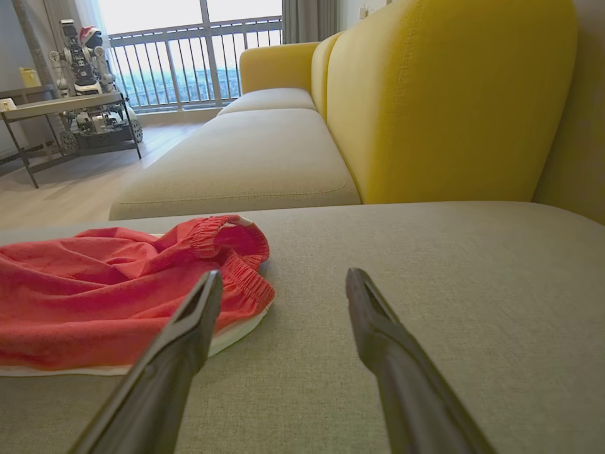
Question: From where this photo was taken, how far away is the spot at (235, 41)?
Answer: 351.5 centimeters.

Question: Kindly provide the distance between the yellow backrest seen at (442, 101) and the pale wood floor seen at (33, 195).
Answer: Best guess: 219.6 centimeters.

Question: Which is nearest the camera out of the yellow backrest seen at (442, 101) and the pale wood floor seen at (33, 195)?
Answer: The yellow backrest is the nearer one.

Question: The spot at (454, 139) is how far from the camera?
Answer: Somewhere near 54.7 centimeters.

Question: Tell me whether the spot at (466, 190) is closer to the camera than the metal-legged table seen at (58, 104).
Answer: Yes

